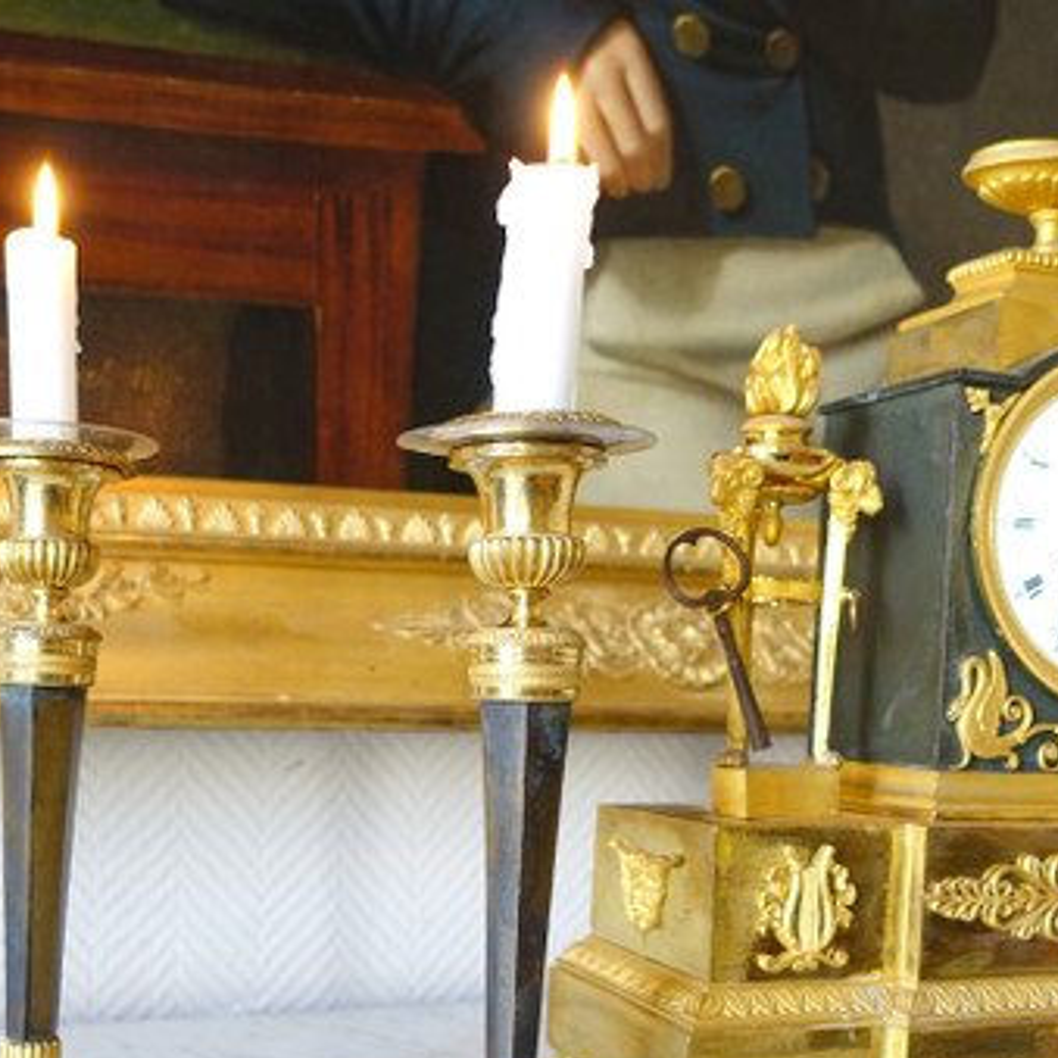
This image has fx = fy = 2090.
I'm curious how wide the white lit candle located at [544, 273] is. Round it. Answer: That'd be about 1 in.
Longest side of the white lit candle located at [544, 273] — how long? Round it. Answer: It's about 4 in long.
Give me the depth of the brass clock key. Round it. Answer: It's roughly 28 in from the lens.
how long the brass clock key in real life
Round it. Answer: Around 3 in long.
